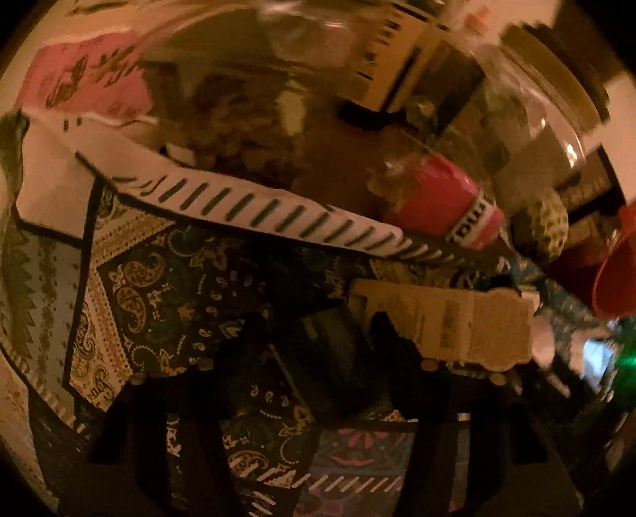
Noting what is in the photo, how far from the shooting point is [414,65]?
0.126 meters

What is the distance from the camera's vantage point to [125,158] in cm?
8.1

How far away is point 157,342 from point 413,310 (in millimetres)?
140

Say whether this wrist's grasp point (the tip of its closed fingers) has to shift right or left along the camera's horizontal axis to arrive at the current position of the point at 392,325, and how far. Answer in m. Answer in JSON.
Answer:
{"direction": "right", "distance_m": 0.034}

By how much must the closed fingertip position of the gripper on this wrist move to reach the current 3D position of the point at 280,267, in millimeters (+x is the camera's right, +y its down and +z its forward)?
(-20, -29, 4)

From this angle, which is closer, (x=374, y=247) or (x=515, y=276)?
(x=374, y=247)

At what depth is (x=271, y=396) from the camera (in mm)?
111

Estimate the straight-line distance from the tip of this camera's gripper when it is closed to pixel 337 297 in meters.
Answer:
0.017

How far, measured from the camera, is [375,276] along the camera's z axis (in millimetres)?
142

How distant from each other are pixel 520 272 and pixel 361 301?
13.9cm

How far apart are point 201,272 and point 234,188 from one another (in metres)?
0.059

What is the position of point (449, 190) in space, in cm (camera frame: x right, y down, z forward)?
(6.4, -3.2, 10.3)

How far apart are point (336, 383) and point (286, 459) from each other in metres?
0.059

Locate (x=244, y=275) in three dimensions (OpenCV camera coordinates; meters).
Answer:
(-0.040, 0.011, 0.129)

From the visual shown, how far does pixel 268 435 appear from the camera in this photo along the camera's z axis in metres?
0.102

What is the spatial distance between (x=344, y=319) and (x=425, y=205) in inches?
2.70

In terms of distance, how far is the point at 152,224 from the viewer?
0.375ft

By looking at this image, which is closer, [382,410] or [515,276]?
[382,410]

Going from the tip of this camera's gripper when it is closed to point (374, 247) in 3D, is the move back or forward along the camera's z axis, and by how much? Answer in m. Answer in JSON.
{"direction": "back", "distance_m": 0.026}

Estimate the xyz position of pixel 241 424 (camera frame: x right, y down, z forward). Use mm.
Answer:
(-40, 89, 102)

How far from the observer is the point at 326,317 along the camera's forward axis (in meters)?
0.115

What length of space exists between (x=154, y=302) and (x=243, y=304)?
0.174ft

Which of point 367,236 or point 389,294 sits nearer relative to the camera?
point 367,236

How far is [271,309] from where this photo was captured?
127mm

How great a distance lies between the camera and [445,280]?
0.502 feet
